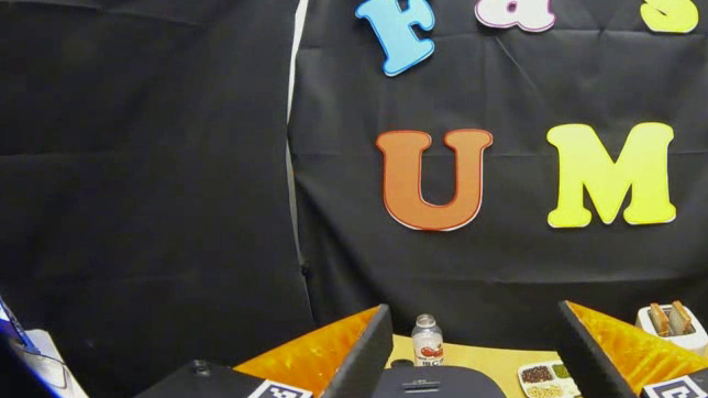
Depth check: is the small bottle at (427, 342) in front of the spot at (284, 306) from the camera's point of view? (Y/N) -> Y
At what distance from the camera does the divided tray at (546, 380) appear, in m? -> That's 0.522 m.
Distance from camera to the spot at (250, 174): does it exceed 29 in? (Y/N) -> Y
